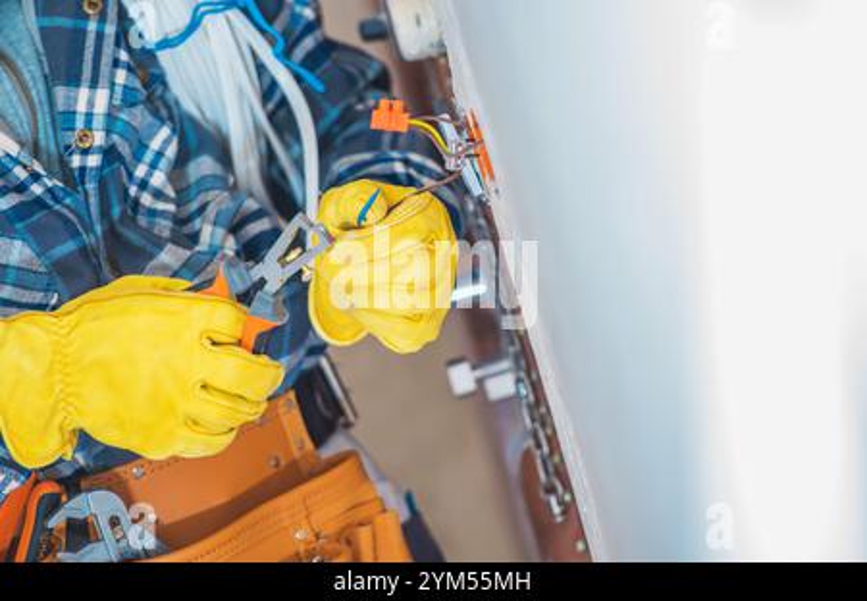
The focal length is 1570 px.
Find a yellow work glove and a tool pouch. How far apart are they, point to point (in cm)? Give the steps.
Yellow work glove: pixel (384, 266), depth ≈ 109.4 cm
Tool pouch: pixel (259, 501), depth ≈ 131.8 cm
Gap in the image plane ≈ 22.3 cm
Depth gap = 131.8 - 109.4 = 22.4 cm
Total distance = sqrt(gap in the image plane^2 + depth gap^2) = sqrt(22.3^2 + 22.4^2) = 31.6 cm
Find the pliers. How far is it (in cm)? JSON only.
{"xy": [270, 276], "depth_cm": 110.4}
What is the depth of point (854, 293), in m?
0.76
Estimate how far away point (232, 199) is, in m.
1.28
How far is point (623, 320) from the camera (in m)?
0.90
